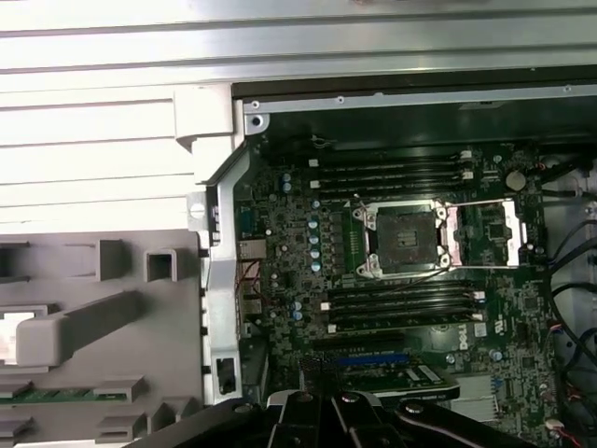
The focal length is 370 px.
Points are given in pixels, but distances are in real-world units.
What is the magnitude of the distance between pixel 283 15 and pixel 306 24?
26mm

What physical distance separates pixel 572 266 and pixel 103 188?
494 mm

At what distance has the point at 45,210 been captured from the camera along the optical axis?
1.241 feet

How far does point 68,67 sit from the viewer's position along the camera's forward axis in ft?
1.258

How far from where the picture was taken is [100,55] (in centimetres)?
38.3

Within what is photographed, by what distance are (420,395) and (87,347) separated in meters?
0.318

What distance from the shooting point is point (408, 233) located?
0.363m

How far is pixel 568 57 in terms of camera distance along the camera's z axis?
390 millimetres

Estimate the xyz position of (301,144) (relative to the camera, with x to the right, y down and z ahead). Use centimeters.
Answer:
(0.5, -7.6, 33.5)

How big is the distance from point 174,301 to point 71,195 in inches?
6.07

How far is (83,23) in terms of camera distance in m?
0.383

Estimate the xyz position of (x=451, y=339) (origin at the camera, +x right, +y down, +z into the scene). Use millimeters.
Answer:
(154, 110, 364)

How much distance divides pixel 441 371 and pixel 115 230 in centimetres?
34.3

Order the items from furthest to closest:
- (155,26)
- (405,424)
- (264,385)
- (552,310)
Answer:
(155,26)
(552,310)
(264,385)
(405,424)

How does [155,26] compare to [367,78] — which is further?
[155,26]

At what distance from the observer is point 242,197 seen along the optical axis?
0.353 m

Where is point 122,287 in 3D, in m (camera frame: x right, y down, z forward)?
(-0.175, 0.061, 0.371)

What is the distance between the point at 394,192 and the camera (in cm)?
36.4

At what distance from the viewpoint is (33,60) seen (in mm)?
381

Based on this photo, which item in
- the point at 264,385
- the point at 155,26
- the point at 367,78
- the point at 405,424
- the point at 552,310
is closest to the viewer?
the point at 405,424

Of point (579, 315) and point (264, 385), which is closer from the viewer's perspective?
point (264, 385)

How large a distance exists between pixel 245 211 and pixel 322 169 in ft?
0.277
